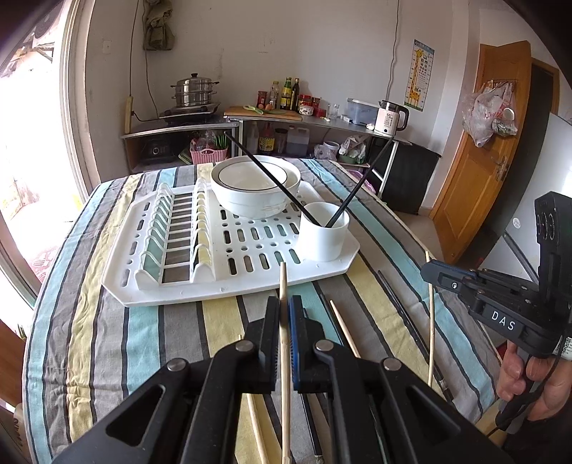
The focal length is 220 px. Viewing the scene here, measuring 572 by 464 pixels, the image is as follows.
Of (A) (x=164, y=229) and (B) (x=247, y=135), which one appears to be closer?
(A) (x=164, y=229)

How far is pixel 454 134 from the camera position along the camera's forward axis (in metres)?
1.320

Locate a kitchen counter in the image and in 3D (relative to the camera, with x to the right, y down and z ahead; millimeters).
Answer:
[322, 121], at (242, -752, 1174)

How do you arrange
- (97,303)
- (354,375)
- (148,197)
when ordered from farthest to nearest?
(148,197) > (97,303) > (354,375)

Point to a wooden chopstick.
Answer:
(283, 286)

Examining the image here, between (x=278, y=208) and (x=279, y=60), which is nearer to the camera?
(x=278, y=208)

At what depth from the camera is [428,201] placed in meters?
1.819

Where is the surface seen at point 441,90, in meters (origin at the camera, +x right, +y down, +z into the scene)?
(1.461, -1.421, 1.226)

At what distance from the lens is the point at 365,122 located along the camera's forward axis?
129.5 cm

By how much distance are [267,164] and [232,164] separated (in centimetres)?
6.4

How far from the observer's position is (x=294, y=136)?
1422 millimetres

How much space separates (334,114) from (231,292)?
1560 mm

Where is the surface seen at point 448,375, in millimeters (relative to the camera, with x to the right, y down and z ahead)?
(222, 174, 191)

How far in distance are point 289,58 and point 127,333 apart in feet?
5.605

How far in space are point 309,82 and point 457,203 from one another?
1.538 metres

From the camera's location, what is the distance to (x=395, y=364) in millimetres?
64

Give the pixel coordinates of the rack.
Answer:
[168,286]

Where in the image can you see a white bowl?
(256, 186)

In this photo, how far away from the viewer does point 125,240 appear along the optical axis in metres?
0.299

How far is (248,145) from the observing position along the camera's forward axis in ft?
4.657

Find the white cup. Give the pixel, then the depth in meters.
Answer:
(324, 236), 0.280 meters

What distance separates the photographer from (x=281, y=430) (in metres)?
0.154
